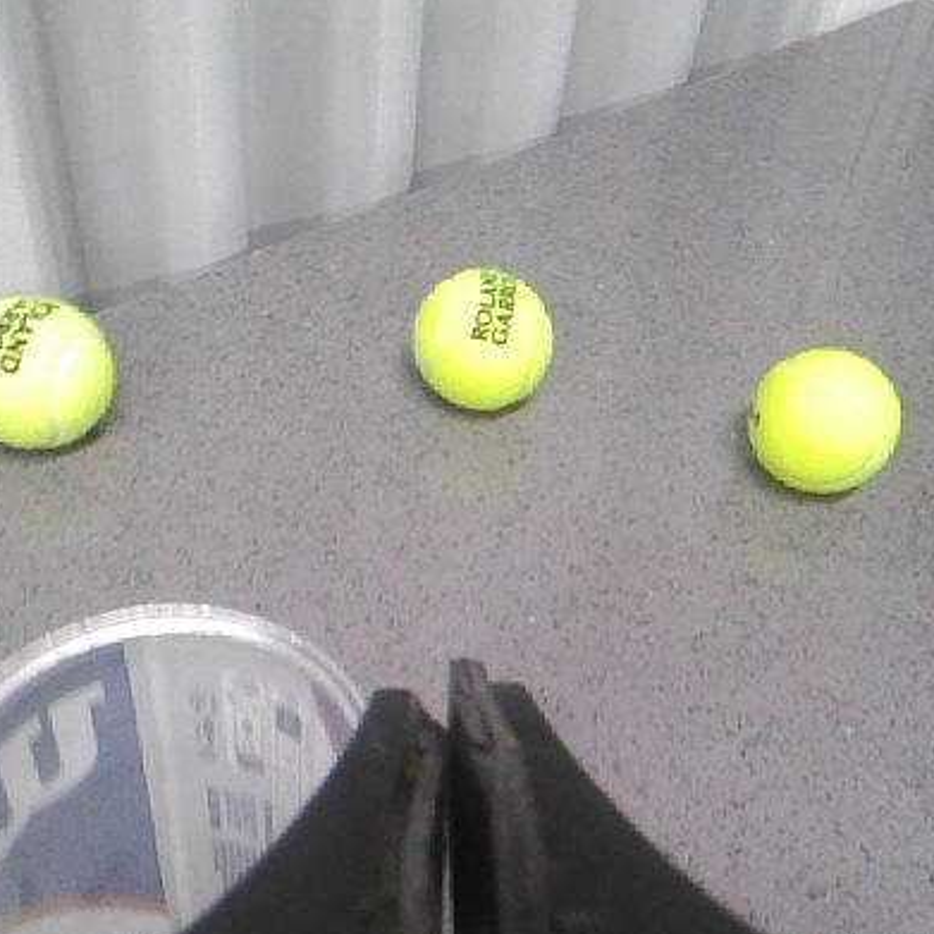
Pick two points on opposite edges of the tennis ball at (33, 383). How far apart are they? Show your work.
True span ~ 6.7 cm
Edge pixels: (33, 295), (33, 447)
Span in the image = 447 - 295 = 152 px
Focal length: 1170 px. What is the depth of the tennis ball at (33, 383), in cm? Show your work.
Distance from the camera = focal length * true span / span in the image = 1170 * 6.7 / 152 = 51.6 cm
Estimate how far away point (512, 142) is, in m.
0.77
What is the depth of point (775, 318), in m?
0.65
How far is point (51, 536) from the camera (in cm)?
50.2
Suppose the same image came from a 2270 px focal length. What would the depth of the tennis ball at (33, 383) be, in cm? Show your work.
Distance from the camera = focal length * true span / span in the image = 2270 * 6.7 / 152 = 100.1 cm
